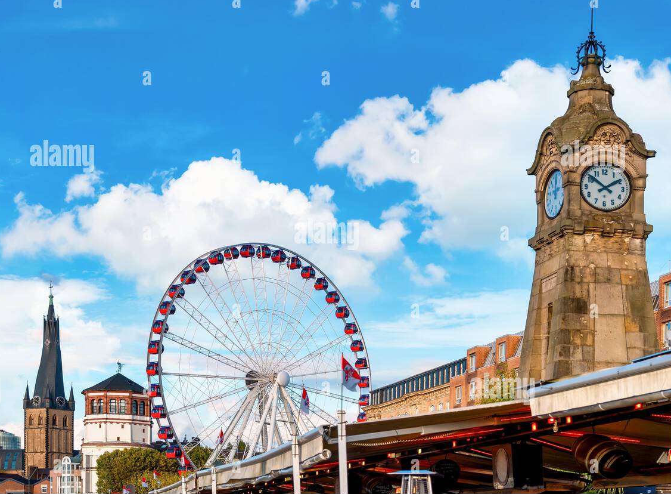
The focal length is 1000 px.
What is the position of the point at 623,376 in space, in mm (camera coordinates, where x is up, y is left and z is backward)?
(-2109, -4707, -16341)

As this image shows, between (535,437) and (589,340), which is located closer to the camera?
(535,437)

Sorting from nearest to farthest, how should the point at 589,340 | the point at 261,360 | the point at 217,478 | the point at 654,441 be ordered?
the point at 654,441 < the point at 589,340 < the point at 217,478 < the point at 261,360

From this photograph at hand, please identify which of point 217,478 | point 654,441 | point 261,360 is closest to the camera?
point 654,441

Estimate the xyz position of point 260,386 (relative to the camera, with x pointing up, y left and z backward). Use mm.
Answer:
(-8412, 4503, -59999)

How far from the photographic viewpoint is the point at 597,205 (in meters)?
32.7

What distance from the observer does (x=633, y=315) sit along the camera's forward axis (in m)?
32.1

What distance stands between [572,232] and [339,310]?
33.5 m

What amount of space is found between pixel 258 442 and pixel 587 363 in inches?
1234

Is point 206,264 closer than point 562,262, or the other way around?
point 562,262

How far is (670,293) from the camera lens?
69.2 meters

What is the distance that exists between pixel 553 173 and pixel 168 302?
32263mm

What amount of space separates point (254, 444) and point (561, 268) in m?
29.6

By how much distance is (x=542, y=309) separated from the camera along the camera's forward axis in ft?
110

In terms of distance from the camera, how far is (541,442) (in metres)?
25.6

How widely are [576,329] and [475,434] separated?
31.7ft

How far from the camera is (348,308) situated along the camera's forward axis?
212 ft

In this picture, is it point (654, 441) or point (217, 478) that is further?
point (217, 478)

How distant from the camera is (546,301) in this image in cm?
3345

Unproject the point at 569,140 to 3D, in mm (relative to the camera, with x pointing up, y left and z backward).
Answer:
(3581, -7896, -33786)

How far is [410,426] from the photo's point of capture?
70.2 ft

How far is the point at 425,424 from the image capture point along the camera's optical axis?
21417 millimetres

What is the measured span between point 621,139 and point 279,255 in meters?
33.4
